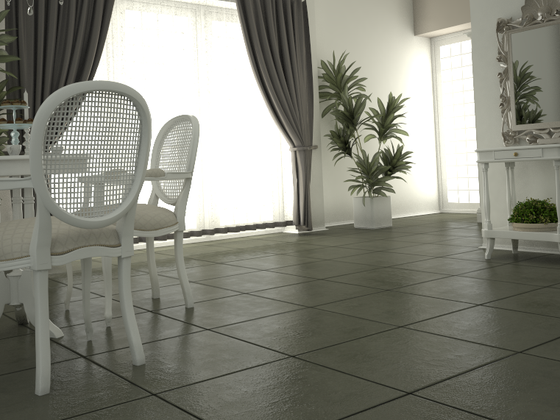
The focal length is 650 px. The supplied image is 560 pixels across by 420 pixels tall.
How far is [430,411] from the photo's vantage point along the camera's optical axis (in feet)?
6.39

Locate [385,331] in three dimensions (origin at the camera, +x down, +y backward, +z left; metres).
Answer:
(0.52, -2.87, -0.46)

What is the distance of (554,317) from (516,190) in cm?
231

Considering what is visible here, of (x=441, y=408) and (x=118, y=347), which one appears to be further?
(x=118, y=347)

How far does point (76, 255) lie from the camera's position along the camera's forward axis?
235 centimetres

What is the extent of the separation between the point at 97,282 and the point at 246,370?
2420 millimetres

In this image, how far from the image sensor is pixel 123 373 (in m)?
2.45

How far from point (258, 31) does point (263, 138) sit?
112cm

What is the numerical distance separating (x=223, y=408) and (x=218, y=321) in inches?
45.5

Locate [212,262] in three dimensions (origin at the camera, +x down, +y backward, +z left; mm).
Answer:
(413, -5272, 542)

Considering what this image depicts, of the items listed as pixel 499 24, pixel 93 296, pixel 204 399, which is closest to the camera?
pixel 204 399

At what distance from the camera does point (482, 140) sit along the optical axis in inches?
209

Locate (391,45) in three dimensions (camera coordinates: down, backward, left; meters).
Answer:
(-2.22, -8.62, -1.52)

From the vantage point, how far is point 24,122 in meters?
3.16

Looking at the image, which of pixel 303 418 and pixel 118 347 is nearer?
pixel 303 418

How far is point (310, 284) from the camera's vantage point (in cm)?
409

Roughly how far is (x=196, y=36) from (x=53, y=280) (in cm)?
289

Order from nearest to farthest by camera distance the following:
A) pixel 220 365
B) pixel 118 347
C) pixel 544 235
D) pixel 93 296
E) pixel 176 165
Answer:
pixel 220 365
pixel 118 347
pixel 176 165
pixel 93 296
pixel 544 235

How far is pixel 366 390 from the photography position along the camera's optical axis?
84.4 inches

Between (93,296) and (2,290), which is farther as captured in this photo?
(93,296)

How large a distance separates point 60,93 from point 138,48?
404 cm

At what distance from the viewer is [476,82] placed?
17.4ft

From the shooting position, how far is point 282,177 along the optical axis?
7.01 metres
